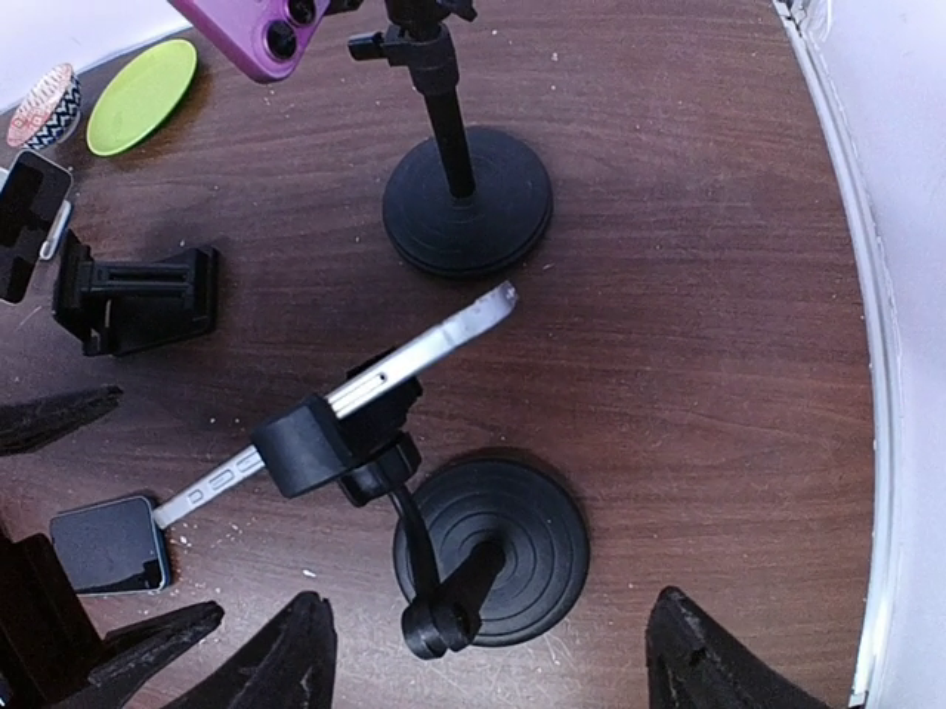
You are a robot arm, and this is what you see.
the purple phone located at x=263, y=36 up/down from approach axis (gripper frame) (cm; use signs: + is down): -12.8
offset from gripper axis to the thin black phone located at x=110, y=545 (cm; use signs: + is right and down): (-29.1, 17.1)
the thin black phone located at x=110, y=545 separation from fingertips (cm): 36.8
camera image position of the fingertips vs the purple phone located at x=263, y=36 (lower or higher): lower
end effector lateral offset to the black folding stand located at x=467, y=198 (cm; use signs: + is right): -1.0
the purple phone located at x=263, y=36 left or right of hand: left
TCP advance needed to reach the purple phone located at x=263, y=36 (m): 0.096
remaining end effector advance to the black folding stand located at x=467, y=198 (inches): 10.0
